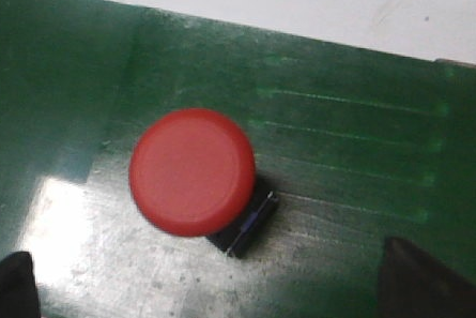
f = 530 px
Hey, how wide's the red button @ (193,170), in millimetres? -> approximately 36 millimetres
